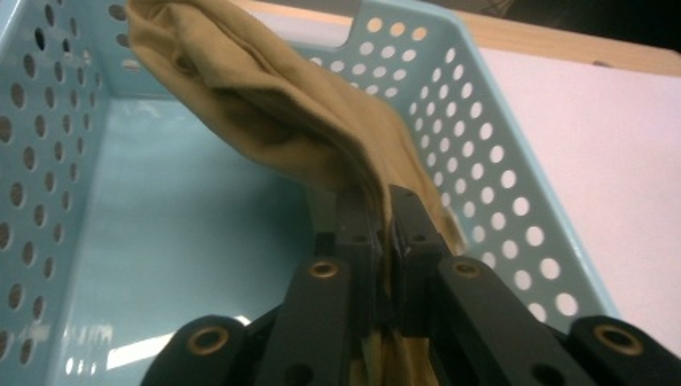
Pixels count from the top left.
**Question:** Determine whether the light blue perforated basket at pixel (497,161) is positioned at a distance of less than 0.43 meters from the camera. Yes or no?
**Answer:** yes

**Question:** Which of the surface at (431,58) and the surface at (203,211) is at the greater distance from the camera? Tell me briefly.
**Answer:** The surface at (431,58), by depth.

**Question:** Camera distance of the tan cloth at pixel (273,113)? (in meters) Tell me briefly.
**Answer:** Close to 0.101 meters.

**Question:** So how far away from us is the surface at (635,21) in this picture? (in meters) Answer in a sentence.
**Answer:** The depth is 1.117 meters.

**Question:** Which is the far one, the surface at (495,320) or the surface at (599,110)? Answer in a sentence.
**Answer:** The surface at (599,110) is the more distant one.

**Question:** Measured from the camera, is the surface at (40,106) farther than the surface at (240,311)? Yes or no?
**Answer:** no

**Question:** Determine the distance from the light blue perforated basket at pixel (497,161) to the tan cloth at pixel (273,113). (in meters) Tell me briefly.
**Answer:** About 0.124 meters apart.

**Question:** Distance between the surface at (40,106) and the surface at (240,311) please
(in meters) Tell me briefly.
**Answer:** Somewhere around 0.118 meters.

